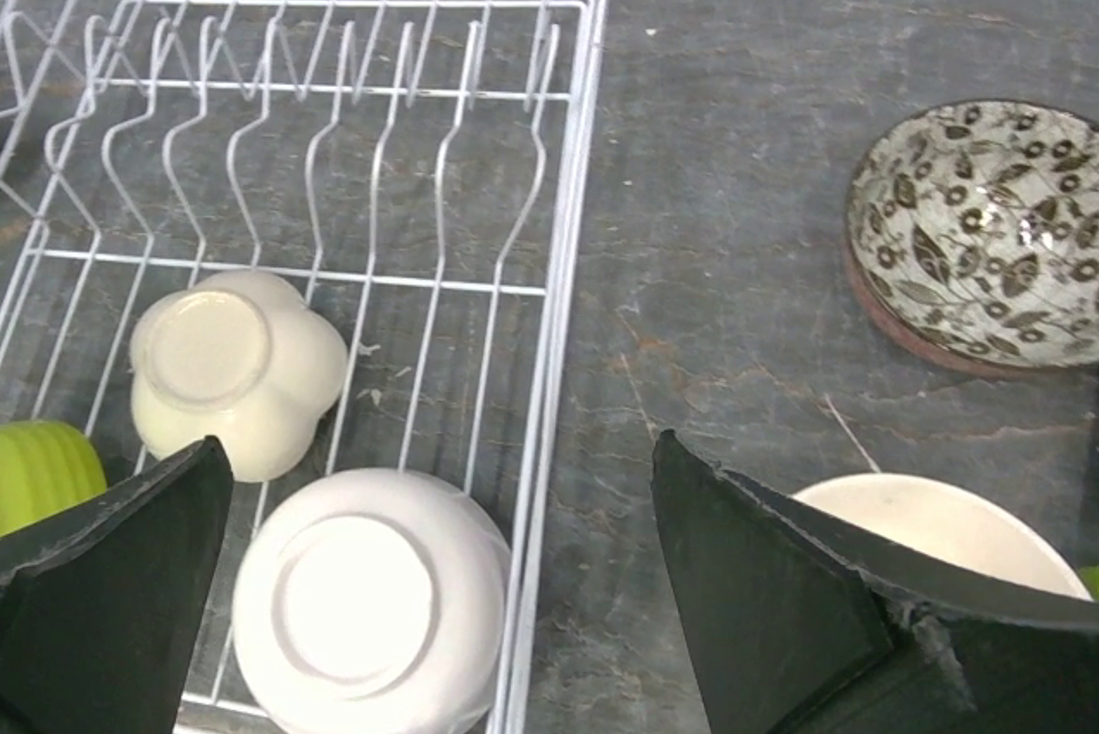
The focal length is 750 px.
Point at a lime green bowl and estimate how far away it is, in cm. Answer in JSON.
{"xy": [0, 479], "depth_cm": 29.2}
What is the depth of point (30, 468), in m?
0.302
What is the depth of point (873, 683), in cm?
7.3
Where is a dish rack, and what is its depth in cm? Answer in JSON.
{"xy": [290, 118], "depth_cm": 42.1}
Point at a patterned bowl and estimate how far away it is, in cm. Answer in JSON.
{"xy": [1011, 213], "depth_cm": 31.9}
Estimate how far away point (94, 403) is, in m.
0.374
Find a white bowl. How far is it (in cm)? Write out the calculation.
Location: (376, 565)
Edge pixels: (233, 595), (500, 630)
Size in pixels = √((500 − 233)² + (630 − 595)²) = 269 px
Physical size ≈ 9.6 cm
Distance = focal length × physical size ÷ size in pixels = 750 × 9.6 ÷ 269 = 26.8 cm
